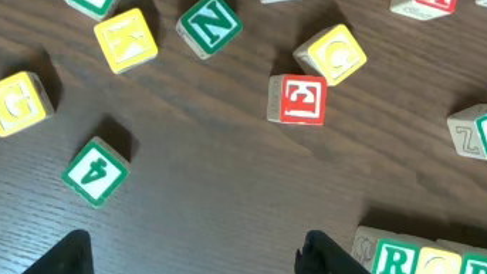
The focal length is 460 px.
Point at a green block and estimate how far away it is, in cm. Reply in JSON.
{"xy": [95, 173], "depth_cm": 27.3}
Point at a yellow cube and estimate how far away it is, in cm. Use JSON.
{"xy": [124, 34], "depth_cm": 27.5}
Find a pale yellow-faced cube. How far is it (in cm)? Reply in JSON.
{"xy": [328, 56], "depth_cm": 29.0}
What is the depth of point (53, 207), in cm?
29.9
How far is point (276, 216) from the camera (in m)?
0.317
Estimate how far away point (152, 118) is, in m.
0.307
